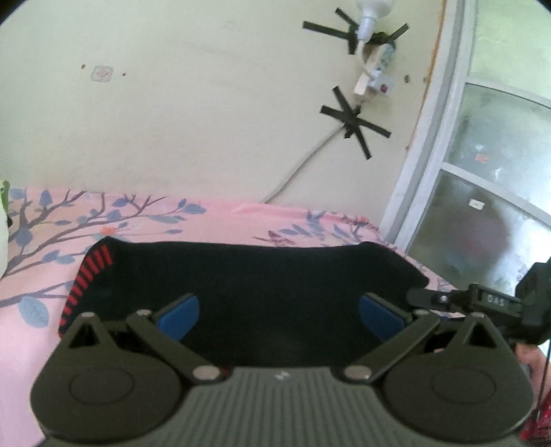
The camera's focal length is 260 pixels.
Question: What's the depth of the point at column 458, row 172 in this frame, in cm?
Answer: 54.2

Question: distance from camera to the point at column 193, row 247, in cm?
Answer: 26.2

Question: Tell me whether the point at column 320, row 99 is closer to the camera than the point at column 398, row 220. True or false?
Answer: true

